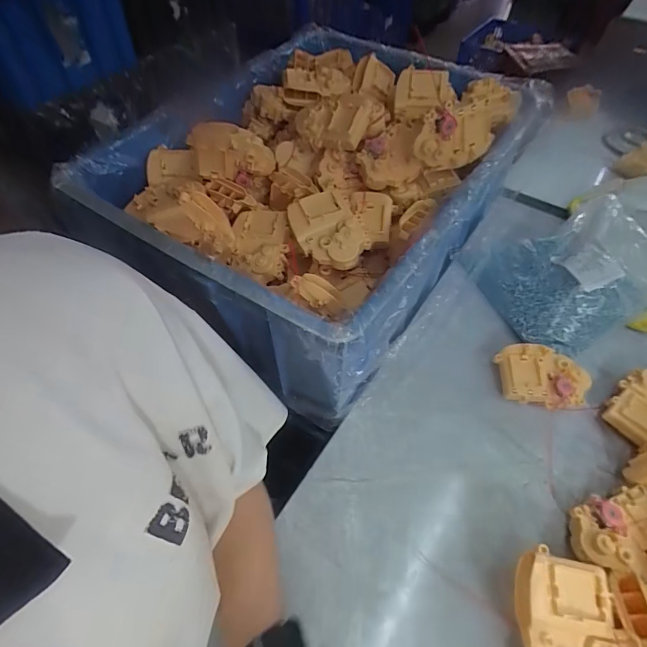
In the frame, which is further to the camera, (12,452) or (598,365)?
(598,365)

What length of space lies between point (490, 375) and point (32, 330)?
46.5cm

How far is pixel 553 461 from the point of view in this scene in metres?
0.426

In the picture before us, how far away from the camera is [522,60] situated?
218.7 cm

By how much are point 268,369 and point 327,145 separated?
29.1cm

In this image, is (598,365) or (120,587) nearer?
(120,587)

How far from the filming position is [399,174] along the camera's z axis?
48.5 centimetres

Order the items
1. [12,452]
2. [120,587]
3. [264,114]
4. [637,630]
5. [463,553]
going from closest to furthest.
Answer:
1. [12,452]
2. [120,587]
3. [637,630]
4. [463,553]
5. [264,114]

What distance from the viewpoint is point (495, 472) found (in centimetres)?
41.8

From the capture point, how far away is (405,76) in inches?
21.22

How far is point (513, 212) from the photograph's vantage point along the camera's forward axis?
676mm

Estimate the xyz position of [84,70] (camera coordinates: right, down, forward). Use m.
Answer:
(-0.658, -0.698, 1.082)

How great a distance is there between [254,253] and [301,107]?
252 millimetres

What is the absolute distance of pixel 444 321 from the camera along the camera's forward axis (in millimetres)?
515

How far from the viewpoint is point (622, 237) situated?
0.561 meters

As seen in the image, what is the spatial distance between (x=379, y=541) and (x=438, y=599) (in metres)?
0.068

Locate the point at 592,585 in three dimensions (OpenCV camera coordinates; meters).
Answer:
(0.213, 0.207, 0.310)

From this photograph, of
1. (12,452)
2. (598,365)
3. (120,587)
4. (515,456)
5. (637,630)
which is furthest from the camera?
(598,365)

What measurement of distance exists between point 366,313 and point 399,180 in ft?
0.768

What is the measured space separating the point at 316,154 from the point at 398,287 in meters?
0.270

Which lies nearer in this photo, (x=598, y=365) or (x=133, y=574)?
(x=133, y=574)

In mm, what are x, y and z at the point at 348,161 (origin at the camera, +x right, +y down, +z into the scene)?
(33, -208, 503)

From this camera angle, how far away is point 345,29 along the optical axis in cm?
64.7
